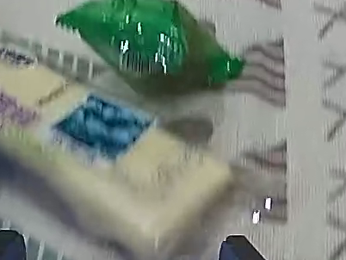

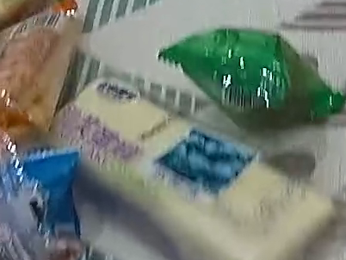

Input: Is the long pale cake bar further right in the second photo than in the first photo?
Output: yes
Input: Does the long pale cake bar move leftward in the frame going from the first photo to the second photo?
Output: no
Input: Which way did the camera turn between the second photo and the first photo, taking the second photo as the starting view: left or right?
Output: right
